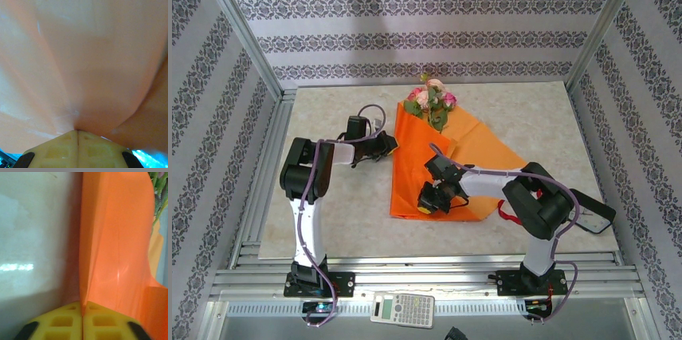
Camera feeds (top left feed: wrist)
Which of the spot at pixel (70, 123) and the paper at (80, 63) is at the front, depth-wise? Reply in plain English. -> The paper at (80, 63) is closer to the camera.
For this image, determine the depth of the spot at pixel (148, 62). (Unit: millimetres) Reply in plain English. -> 64 millimeters from the camera.
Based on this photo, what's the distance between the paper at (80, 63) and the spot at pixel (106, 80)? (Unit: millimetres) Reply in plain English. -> Roughly 17 millimeters in a straight line.
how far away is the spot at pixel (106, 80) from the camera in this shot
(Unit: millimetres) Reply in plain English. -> Depth: 74 millimeters.
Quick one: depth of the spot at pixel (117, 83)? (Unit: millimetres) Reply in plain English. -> About 73 millimeters.
